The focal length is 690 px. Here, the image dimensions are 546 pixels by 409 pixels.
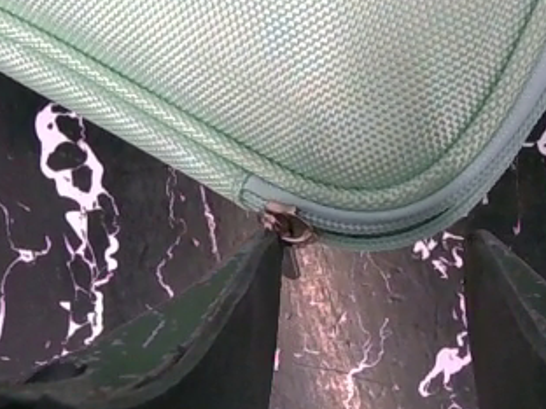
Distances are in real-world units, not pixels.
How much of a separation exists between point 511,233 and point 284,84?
0.11 metres

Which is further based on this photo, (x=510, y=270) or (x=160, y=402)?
(x=510, y=270)

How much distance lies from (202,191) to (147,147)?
0.09m

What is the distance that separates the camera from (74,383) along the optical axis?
76mm

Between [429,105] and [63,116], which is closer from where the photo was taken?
[429,105]

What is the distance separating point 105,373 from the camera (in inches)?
3.16

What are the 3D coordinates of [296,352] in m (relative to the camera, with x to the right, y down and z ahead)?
(0.009, 0.053, 0.253)

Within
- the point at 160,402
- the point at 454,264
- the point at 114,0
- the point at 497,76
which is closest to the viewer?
the point at 160,402

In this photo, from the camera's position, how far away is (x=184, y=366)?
8.2 centimetres

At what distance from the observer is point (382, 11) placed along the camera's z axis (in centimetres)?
13.8

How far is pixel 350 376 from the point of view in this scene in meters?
0.25

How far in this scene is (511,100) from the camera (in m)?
0.14

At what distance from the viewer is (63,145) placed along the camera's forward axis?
278 millimetres

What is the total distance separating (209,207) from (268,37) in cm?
12.0

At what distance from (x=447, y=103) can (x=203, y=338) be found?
76 mm

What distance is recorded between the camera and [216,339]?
0.09 m

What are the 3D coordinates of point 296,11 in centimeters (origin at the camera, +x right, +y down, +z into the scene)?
(0.5, -4.1, 14.3)

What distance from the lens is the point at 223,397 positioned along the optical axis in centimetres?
9.5

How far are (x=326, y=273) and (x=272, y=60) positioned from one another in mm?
114

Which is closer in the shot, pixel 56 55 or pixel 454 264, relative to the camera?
pixel 56 55

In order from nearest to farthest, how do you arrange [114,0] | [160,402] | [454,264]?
[160,402]
[114,0]
[454,264]

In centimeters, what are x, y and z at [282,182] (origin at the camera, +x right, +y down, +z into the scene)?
(0.2, -0.5, 15.5)

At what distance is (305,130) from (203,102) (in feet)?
0.08
